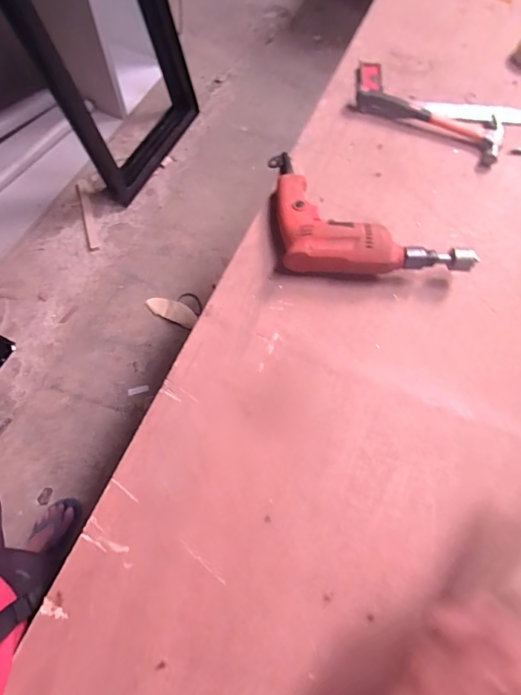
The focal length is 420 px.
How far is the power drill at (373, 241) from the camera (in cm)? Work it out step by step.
Edges: (267, 164), (470, 270)
Real size across the view ≈ 35.3 cm
Size in the image = √((470 - 267)² + (270 - 164)²) = 229 px
Distance from the camera = focal length · real size / size in the image = 420 · 35.3 / 229 = 64.7 cm
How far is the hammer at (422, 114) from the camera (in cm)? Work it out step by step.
Edges: (358, 89), (498, 151)
Real size across the view ≈ 27.3 cm
Size in the image = √((498 - 358)² + (151 - 89)²) = 153 px
Distance from the camera = focal length · real size / size in the image = 420 · 27.3 / 153 = 74.9 cm
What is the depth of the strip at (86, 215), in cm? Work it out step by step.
Edges: (81, 180), (95, 251)
Real size across the view ≈ 29.8 cm
Size in the image = √((95 - 81)² + (251 - 180)²) = 72 px
Distance from the camera = focal length · real size / size in the image = 420 · 29.8 / 72 = 173.8 cm
